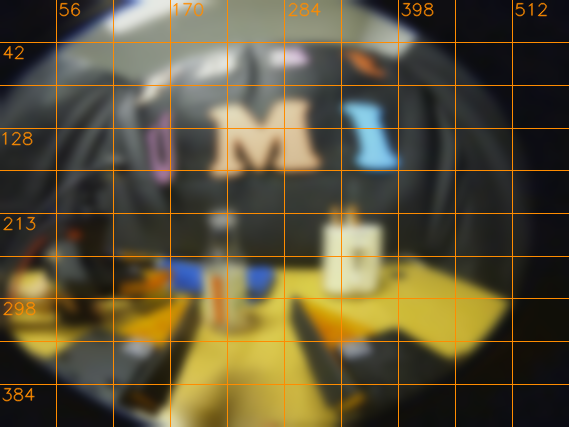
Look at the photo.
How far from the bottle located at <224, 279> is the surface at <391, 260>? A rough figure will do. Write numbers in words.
fifty-nine centimetres
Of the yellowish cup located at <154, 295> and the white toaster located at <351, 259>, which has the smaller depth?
the yellowish cup
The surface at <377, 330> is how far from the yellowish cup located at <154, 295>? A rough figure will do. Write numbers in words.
thirty-eight centimetres
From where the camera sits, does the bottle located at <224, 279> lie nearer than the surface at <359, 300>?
yep
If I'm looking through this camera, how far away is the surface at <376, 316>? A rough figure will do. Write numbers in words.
twenty-seven centimetres
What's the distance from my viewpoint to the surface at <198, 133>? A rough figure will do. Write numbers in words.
sixty-two centimetres
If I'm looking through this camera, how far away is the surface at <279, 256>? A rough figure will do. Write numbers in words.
sixty-three centimetres
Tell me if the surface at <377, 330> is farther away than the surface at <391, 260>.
nope
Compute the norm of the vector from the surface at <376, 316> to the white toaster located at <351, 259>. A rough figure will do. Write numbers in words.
fourteen centimetres
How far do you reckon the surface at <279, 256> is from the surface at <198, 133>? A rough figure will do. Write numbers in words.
sixty-one centimetres
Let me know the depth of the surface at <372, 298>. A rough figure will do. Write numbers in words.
thirty-five centimetres
